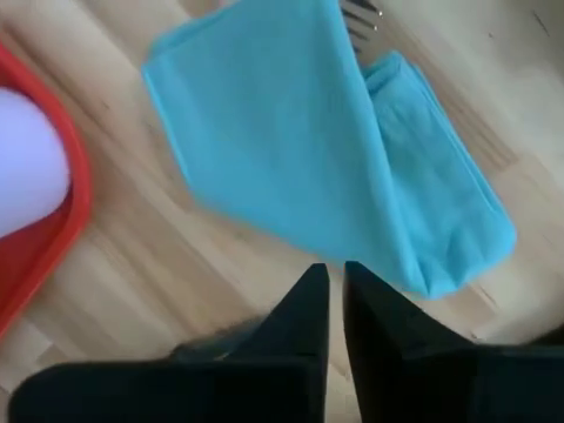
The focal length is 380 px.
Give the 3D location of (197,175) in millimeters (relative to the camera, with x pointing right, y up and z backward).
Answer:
(-51, 22, -232)

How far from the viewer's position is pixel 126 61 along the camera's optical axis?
223 mm

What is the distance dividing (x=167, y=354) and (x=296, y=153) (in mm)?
197

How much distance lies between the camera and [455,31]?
184 mm

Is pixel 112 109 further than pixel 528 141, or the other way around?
pixel 112 109

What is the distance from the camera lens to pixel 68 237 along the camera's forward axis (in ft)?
0.826

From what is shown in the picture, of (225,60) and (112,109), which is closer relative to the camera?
(225,60)

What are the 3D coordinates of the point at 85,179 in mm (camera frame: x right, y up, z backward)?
(-119, 20, -232)

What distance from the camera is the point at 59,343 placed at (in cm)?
31.8

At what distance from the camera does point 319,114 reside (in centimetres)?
18.9

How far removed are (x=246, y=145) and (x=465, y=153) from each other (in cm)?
11.9

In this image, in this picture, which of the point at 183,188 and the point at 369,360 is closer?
the point at 369,360

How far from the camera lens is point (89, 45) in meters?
0.224

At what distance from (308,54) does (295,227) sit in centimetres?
9.7

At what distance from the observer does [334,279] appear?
93mm

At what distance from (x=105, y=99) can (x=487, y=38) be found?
21.6 cm

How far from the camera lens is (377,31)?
191 millimetres

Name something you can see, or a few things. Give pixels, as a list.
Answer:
- napkin (324, 153)
